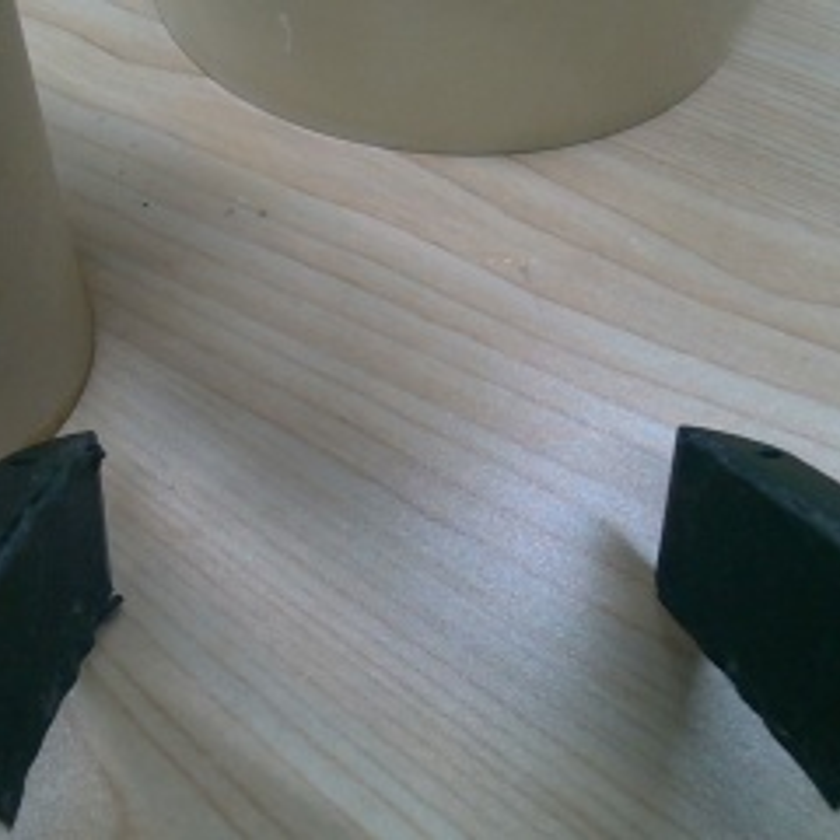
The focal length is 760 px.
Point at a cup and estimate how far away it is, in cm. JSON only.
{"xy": [467, 78], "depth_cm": 13.3}
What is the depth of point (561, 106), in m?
0.139
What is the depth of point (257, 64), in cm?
14.3
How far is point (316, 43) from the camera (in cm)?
13.4
